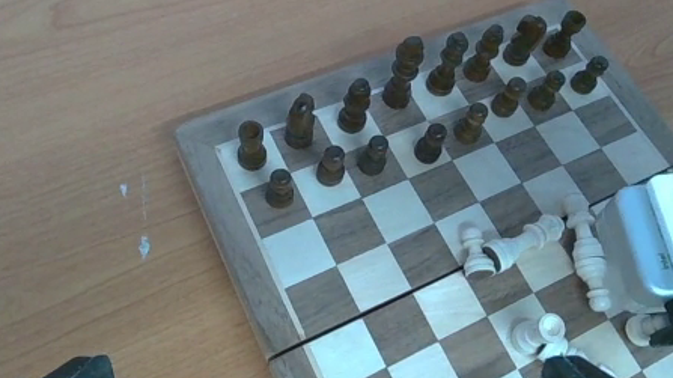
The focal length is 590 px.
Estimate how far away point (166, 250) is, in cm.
33.5
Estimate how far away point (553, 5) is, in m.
0.413
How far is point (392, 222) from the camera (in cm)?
32.8
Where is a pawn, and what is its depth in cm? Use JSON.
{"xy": [586, 80], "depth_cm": 37.1}
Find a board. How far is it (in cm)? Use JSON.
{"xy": [310, 264], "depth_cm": 31.4}
